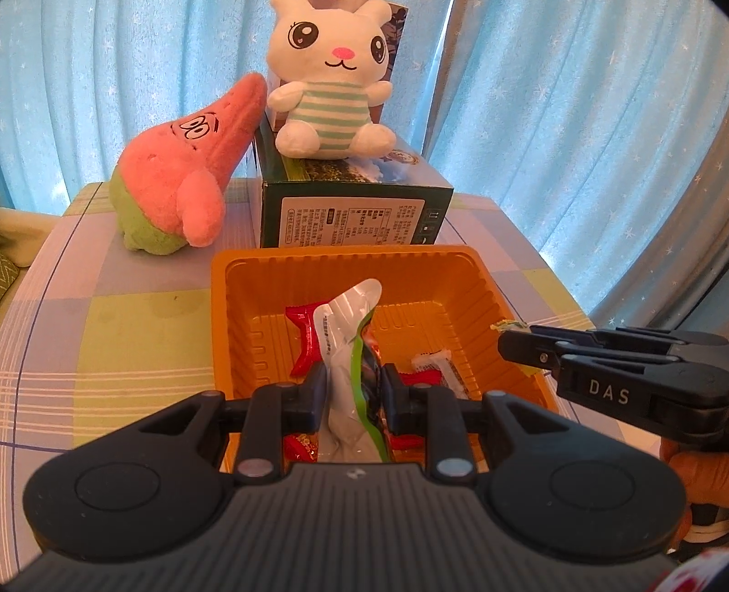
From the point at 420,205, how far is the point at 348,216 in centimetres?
8.0

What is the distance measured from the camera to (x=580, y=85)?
20.01 inches

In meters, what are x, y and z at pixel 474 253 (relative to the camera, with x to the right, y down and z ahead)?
(0.129, -0.037, 0.356)

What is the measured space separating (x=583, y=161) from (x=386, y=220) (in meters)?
0.582

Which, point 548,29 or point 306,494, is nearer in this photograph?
point 306,494

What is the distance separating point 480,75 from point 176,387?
2.336ft

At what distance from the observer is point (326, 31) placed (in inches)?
9.35

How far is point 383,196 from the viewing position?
13.00 inches

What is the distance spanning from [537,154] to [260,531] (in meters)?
0.794

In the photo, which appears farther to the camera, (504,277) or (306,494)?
(504,277)

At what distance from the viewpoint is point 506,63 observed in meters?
0.513

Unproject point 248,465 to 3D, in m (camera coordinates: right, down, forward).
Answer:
(-0.022, 0.036, 0.060)

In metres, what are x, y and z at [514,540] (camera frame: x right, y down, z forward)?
(0.025, 0.040, 0.038)

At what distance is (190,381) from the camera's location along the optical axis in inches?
10.51

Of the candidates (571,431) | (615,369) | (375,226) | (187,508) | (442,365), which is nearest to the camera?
(187,508)

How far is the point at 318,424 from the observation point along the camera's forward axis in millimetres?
96

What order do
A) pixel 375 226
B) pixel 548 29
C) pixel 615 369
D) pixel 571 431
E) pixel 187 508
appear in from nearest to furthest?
pixel 187 508 < pixel 571 431 < pixel 615 369 < pixel 375 226 < pixel 548 29

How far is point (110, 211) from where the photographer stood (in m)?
0.396

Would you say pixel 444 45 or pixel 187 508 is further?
pixel 444 45

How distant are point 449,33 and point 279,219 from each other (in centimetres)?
43.3

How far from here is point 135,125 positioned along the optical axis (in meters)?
0.530

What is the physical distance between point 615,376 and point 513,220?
0.736m

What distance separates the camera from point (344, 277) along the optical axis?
0.327 m
